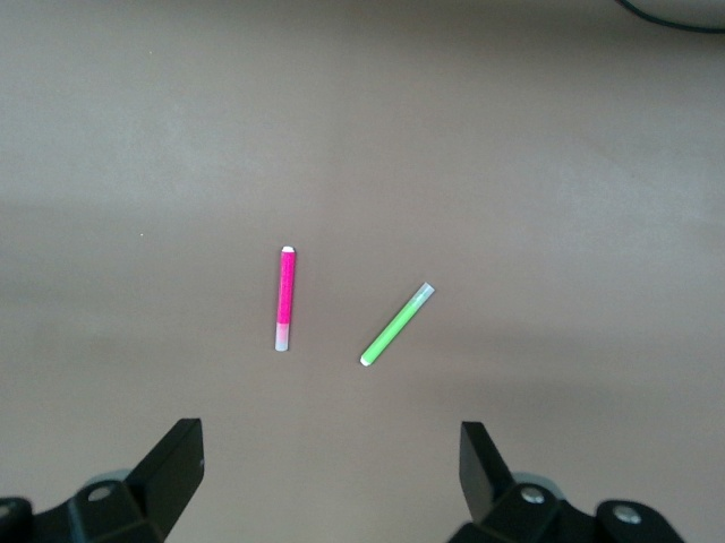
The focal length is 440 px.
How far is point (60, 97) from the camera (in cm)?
53.0
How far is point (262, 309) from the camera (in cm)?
56.2
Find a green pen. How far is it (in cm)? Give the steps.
Position in the image: (424, 293)
Edge pixels: (362, 364), (429, 286)
Size in the image = √((429 − 362)² + (364 − 286)²) = 103 px
Real size ≈ 13.2 cm
Depth = focal length × real size ÷ size in the image = 440 × 13.2 ÷ 103 = 56.4 cm
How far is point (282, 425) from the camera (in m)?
0.579
